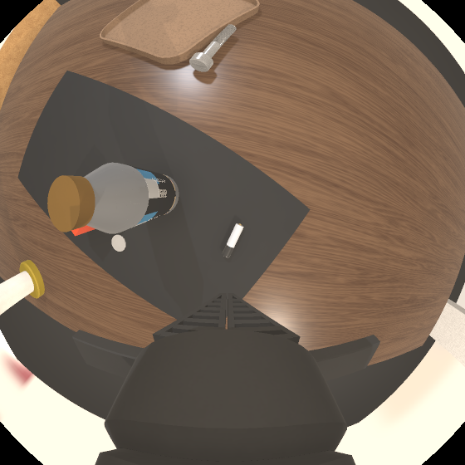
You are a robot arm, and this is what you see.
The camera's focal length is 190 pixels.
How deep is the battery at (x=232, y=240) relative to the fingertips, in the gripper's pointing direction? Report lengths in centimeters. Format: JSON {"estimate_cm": 13.2}
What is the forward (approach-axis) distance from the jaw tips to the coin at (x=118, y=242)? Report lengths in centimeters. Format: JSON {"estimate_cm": 13.8}
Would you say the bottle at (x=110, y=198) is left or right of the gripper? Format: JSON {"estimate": "left"}
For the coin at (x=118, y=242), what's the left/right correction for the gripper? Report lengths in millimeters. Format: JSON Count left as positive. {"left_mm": 158}
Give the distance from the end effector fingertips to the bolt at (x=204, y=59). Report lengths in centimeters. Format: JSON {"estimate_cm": 26.6}
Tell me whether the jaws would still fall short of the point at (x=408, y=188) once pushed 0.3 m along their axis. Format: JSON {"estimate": false}
